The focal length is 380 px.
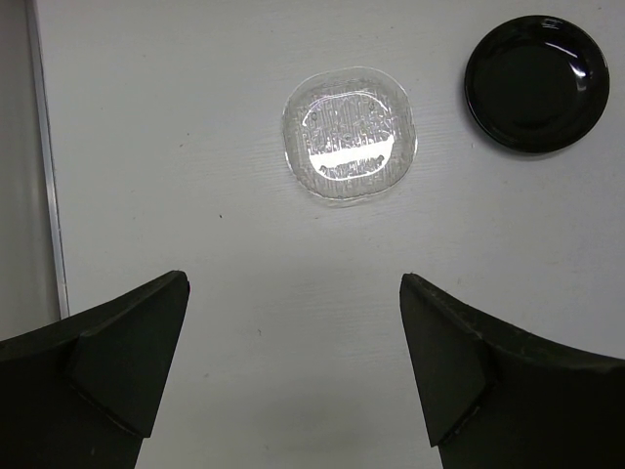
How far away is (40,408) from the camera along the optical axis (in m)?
0.070

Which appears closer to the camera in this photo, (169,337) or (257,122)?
(169,337)

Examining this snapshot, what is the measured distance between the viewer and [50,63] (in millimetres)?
460

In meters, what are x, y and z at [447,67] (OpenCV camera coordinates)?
(0.161, -0.192, 0.430)

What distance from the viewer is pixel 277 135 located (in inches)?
17.26

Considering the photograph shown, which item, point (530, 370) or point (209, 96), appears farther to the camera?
point (209, 96)

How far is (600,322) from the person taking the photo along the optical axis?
1.341 ft

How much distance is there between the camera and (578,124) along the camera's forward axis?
405 mm

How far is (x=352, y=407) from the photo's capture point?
422mm

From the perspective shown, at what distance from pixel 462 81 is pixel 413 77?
55mm

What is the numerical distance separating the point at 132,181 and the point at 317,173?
218 millimetres

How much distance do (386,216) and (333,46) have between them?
205 millimetres

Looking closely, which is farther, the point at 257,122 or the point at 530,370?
the point at 257,122

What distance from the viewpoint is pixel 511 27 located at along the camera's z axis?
412 mm

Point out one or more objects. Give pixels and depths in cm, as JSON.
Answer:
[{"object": "white bench", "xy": [195, 147], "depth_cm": 44.4}, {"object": "glossy black round plate", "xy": [536, 83], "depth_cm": 41.5}]

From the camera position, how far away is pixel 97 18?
1.504ft

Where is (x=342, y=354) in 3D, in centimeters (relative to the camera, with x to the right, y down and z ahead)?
(4.1, 12.8, 42.4)

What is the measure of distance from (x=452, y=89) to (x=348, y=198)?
170 millimetres
